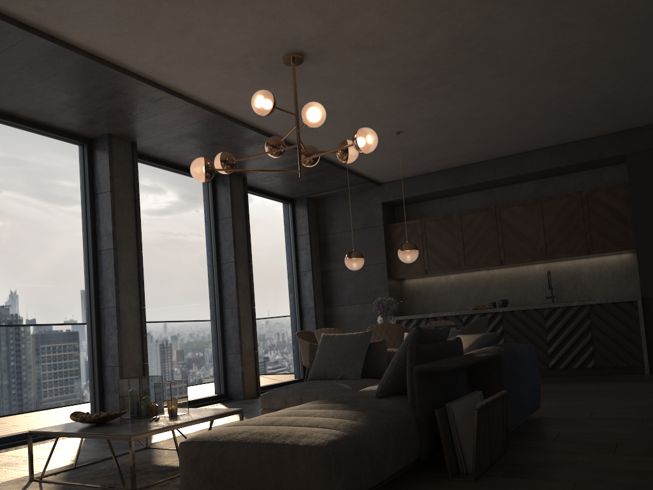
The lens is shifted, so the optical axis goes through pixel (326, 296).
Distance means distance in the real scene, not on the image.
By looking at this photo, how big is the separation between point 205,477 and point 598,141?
684 cm

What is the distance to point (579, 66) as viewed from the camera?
5.18m

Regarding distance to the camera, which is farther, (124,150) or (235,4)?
(124,150)

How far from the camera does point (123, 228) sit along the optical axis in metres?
5.93

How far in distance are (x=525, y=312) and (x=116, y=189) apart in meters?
5.34

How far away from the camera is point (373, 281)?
8857 millimetres

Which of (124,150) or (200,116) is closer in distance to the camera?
(200,116)

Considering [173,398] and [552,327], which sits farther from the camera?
[552,327]

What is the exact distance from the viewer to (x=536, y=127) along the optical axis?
22.2 feet

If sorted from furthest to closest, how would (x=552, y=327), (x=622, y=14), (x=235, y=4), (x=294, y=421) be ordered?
(x=552, y=327) → (x=622, y=14) → (x=235, y=4) → (x=294, y=421)

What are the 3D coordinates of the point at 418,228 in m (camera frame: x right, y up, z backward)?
(1.40, 1.04, -8.64)

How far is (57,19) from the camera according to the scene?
12.7ft

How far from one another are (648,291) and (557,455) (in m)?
4.69

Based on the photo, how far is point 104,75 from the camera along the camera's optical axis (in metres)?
4.60

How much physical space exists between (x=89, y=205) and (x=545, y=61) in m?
4.65

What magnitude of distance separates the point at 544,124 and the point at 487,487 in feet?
17.5

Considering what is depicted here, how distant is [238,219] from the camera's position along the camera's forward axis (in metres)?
7.60

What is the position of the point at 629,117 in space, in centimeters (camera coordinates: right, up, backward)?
(358, 212, -666)

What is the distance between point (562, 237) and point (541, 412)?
3.70 metres

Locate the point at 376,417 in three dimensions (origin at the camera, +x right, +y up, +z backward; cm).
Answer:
(24, -59, -275)

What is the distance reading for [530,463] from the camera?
304cm

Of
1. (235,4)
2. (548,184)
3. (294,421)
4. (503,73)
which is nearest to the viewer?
(294,421)

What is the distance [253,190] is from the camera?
8.34 metres
